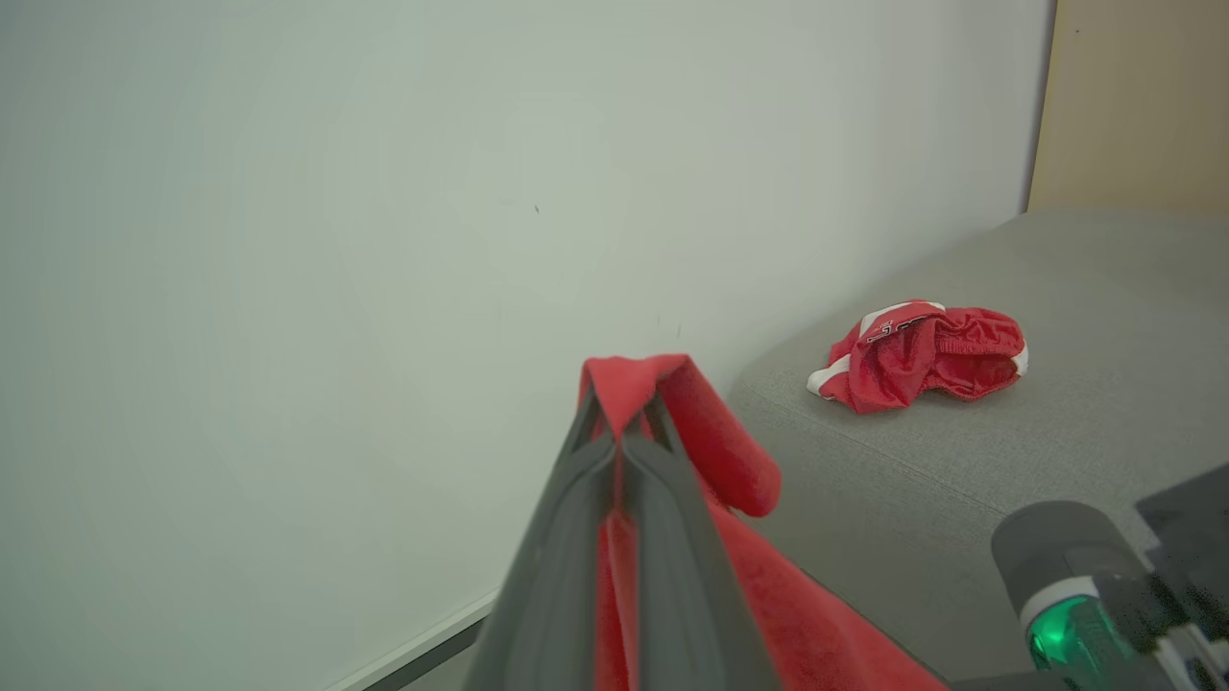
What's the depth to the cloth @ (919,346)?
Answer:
I'd say 48.7 cm.
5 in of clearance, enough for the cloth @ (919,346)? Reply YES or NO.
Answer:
YES
